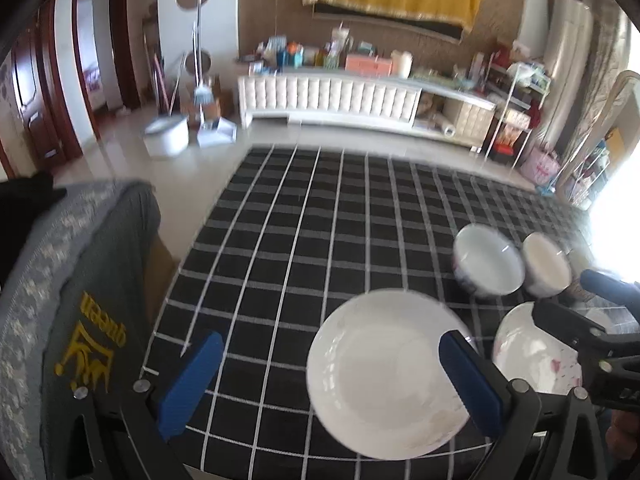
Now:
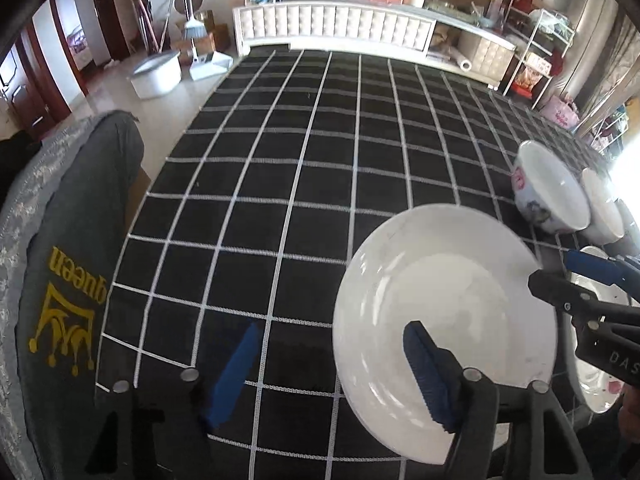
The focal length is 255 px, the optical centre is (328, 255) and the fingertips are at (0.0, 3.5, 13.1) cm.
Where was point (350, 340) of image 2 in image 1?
[317, 380]
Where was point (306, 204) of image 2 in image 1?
[294, 290]
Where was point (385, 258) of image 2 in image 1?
[342, 328]
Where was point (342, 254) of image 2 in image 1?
[317, 324]
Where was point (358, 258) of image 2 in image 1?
[323, 328]
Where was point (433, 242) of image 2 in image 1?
[376, 316]
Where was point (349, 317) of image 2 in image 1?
[317, 365]
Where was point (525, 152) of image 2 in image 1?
[463, 237]
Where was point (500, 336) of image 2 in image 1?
[427, 381]
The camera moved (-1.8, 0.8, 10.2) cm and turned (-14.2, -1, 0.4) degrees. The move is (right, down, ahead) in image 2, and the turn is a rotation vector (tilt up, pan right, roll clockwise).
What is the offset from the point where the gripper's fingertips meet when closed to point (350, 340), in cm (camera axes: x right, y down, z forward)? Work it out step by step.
Match in image 1: (317, 380)
Lens distortion: too large to triangulate
Depth ≈ 13.8 cm
Right of the camera ≈ 1.2 cm
Down from the camera ≈ 4.8 cm
Offset = (right, down, depth) - fingertips = (1.2, 4.8, 13.8) - (0.0, 3.5, 13.1) = (1.2, 1.3, 0.7) cm
Would the fingertips close on that exact spot? maybe
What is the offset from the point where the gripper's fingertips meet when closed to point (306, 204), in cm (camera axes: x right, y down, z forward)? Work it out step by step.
Match in image 1: (294, 290)
Lens distortion: too large to triangulate
Depth ≈ 20.8 cm
Right of the camera ≈ -1.9 cm
Down from the camera ≈ -4.3 cm
Offset = (right, down, depth) - fingertips = (-1.9, -4.3, 20.8) - (0.0, 3.5, 13.1) = (-1.9, -7.8, 7.7) cm
Would the fingertips close on that exact spot? no
